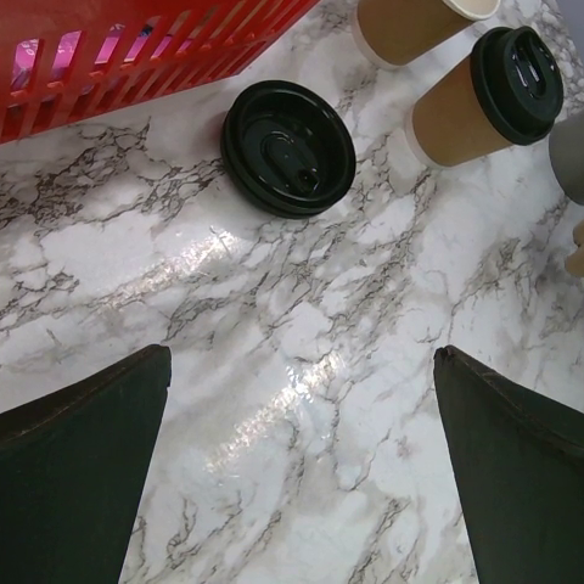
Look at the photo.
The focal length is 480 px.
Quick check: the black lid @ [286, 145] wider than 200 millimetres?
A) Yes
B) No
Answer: B) No
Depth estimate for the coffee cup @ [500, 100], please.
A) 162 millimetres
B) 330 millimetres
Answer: B) 330 millimetres
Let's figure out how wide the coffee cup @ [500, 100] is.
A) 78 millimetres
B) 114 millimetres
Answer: A) 78 millimetres
